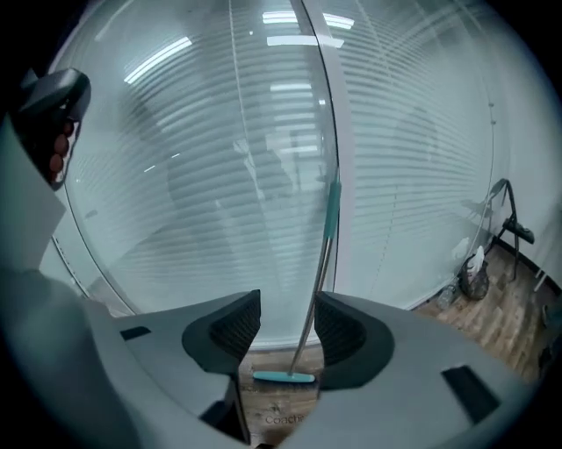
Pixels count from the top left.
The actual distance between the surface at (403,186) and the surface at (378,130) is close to 14.7 cm.
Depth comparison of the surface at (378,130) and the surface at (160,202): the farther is the surface at (160,202).
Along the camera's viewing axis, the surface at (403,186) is 24.3 cm out.
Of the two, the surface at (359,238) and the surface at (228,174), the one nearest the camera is the surface at (228,174).
